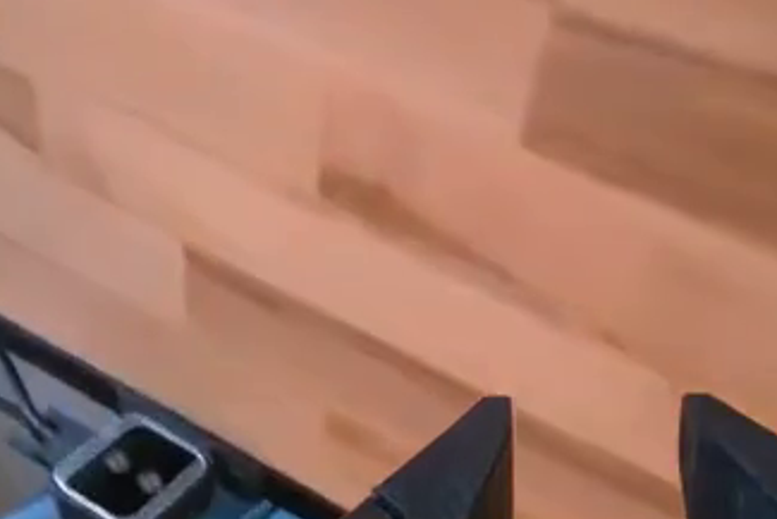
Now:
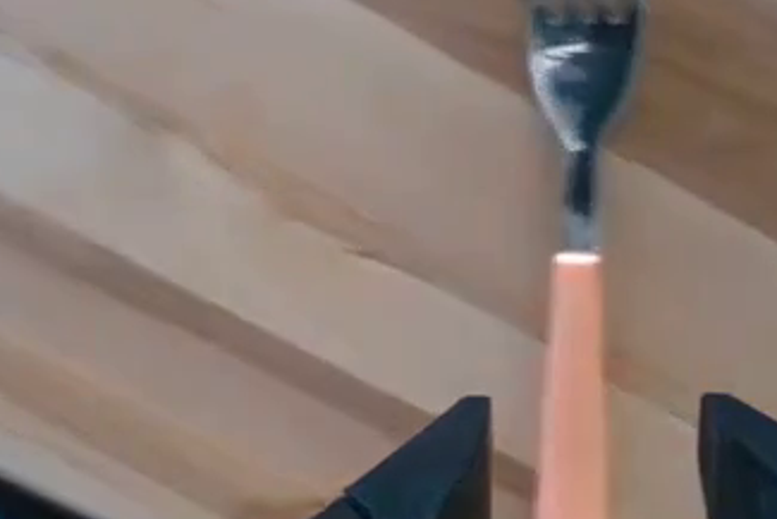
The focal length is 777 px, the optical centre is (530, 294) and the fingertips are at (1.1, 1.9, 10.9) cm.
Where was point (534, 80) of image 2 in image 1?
out of view
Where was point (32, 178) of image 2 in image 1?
[587, 420]
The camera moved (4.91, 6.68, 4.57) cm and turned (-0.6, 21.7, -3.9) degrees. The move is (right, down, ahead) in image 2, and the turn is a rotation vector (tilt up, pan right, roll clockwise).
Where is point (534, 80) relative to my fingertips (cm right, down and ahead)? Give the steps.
Match in image 1: out of view, so can't triangulate
Estimated depth ≈ 17.2 cm
Right of the camera = (x - centre x) * depth / focal length = (534 - 530) * 17.2 / 777 = 0.1 cm
Down from the camera = (y - centre y) * depth / focal length = (80 - 294) * 17.2 / 777 = -4.7 cm
Offset = (right, down, depth) - fingertips = (0.1, -4.7, 17.2) - (1.1, 1.9, 10.9) = (-1.0, -6.6, 6.3) cm
Between the fingers? no
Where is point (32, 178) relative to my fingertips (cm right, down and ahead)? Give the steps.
Match in image 1: (587, 420)
Lens distortion: small
Without the rotation = (587, 420) rotated by (0.6, -21.7, 3.9) degrees = (276, 411)
Disparity in x = 276 - 32 = 244 px
Pixels from centre = 276 - 530 = -254 px
Depth = (focal length * move right - pixels from centre * move ahead) / disparity = (777 * 4.91 - (-254) * 4.57) / 244 = (3815.07 - (-1160.78)) / 244 = 4975.85 / 244 = 20.4 cm
Right of the camera = (x - centre x) * depth / focal length = (32 - 530) * 20.4 / 777 = -13.1 cm
Down from the camera = (y - centre y) * depth / focal length = (178 - 294) * 20.4 / 777 = -3.0 cm
Offset = (right, down, depth) - fingertips = (-13.1, -3.0, 20.4) - (1.1, 1.9, 10.9) = (-14.2, -4.9, 9.5) cm
Between the fingers? no
